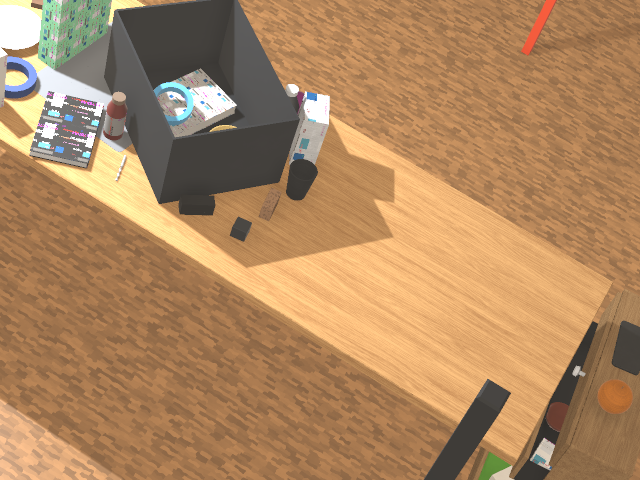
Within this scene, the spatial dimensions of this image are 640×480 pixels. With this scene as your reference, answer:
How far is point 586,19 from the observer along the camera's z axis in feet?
16.684

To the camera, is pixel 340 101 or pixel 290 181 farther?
pixel 340 101

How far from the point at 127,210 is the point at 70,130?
24.6cm

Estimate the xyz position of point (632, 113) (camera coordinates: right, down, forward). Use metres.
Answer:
(1.143, -0.463, 4.812)

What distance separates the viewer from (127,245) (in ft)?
12.818

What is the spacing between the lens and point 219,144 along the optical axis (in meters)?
2.870

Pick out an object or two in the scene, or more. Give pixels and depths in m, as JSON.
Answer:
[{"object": "bottle", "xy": [115, 117], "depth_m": 2.982}]

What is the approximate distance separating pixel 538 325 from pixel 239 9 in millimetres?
1013

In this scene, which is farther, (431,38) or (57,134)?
(431,38)

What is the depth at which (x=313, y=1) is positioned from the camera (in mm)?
4772

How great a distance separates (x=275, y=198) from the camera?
2.992 m

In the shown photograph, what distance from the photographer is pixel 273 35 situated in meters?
4.612

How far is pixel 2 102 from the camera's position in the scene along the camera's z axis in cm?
301.2

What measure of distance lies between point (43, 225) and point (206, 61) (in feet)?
3.000

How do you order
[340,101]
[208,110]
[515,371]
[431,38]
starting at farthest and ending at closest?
[431,38] > [340,101] > [208,110] > [515,371]

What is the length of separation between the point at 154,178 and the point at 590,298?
1.054m

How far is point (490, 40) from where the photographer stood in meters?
4.873

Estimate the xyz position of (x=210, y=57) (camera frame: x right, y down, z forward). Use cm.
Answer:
(-27.0, -45.1, 324.7)
